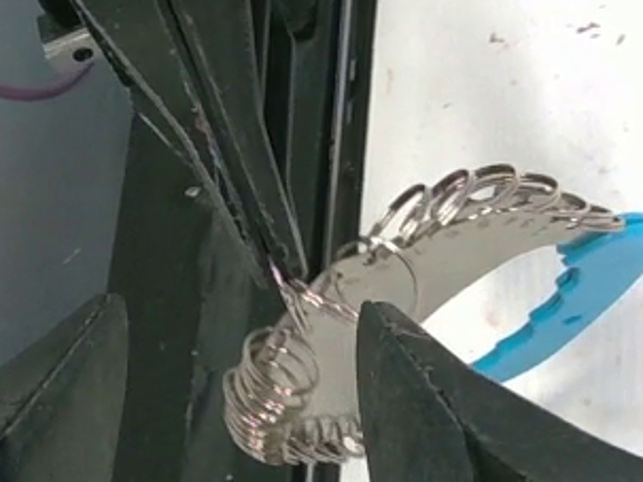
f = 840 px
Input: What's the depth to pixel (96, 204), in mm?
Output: Roughly 505 mm.
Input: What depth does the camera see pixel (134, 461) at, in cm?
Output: Its depth is about 44.0 cm.
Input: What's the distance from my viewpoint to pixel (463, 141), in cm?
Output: Its depth is about 40.4 cm.
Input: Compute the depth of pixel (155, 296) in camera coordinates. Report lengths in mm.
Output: The camera is 463 mm from pixel (155, 296).
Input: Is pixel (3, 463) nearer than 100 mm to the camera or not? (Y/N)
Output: Y
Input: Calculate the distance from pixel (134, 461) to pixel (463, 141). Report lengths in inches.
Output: 9.3 in
